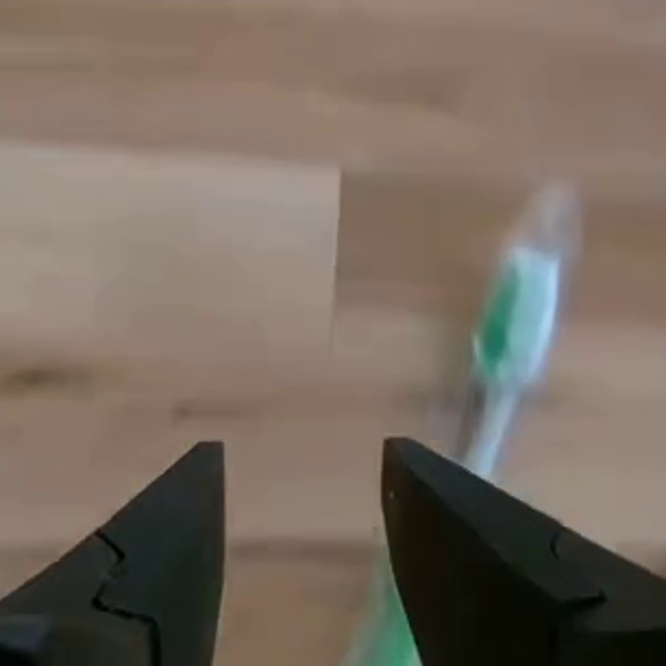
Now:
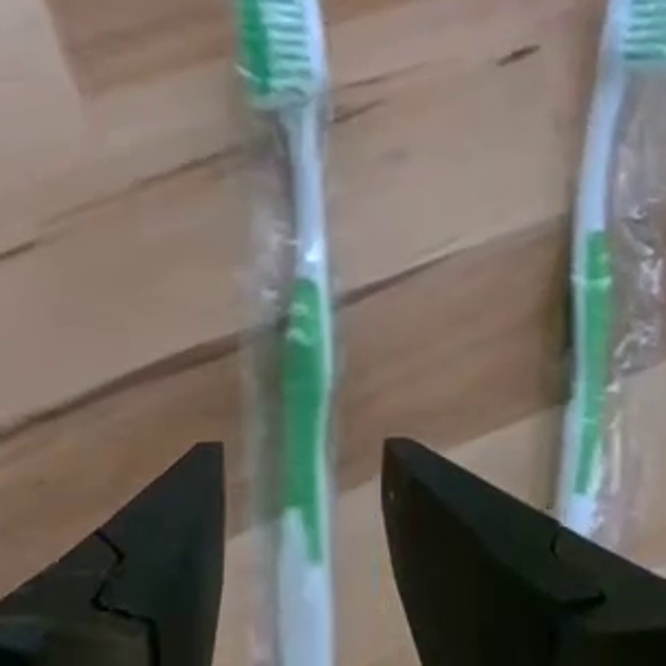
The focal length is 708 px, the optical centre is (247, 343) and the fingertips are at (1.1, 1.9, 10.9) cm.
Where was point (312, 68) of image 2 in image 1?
[532, 356]
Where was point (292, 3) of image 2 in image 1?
[538, 302]
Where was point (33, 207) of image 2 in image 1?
[261, 379]
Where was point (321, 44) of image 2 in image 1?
[546, 340]
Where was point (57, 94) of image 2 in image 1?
[316, 301]
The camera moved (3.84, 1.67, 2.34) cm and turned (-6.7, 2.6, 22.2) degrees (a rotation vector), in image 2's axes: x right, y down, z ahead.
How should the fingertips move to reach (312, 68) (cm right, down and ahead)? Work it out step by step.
In image 1: (532, 356)
Lens distortion: small
With the camera's turn undone = (532, 356) rotated by (6.7, -2.6, -22.2) degrees = (468, 173)
Disparity in x = 468 − 312 = 156 px
Pixels from centre = 468 − 247 = 221 px
Depth = (focal length × move right − pixels from centre × move ahead) ÷ disparity = (708 × 3.84 − 221 × 2.34) ÷ 156 = (2718.72 − 517.14) ÷ 156 = 2201.58 ÷ 156 = 14.1 cm
Right of the camera = (x − centre x) × depth ÷ focal length = (312 − 247) × 14.1 ÷ 708 = 1.3 cm
Down from the camera = (y − centre y) × depth ÷ focal length = (68 − 343) × 14.1 ÷ 708 = -5.5 cm
Offset = (right, down, depth) − fingertips = (1.3, -5.5, 14.1) − (1.1, 1.9, 10.9) = (0.2, -7.4, 3.2) cm
Between the fingers? no
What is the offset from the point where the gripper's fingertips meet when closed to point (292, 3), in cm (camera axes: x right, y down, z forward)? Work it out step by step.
In image 1: (538, 302)
Lens distortion: small
With the camera's turn undone = (538, 302) rotated by (6.7, -2.6, -22.2) degrees = (455, 119)
Disparity in x = 455 − 292 = 163 px
Pixels from centre = 455 − 247 = 208 px
Depth = (focal length × move right − pixels from centre × move ahead) ÷ disparity = (708 × 3.84 − 208 × 2.34) ÷ 163 = (2718.72 − 486.72) ÷ 163 = 2232 ÷ 163 = 13.7 cm
Right of the camera = (x − centre x) × depth ÷ focal length = (292 − 247) × 13.7 ÷ 708 = 0.9 cm
Down from the camera = (y − centre y) × depth ÷ focal length = (3 − 343) × 13.7 ÷ 708 = -6.6 cm
Offset = (right, down, depth) − fingertips = (0.9, -6.6, 13.7) − (1.1, 1.9, 10.9) = (-0.2, -8.5, 2.8) cm
Between the fingers? no
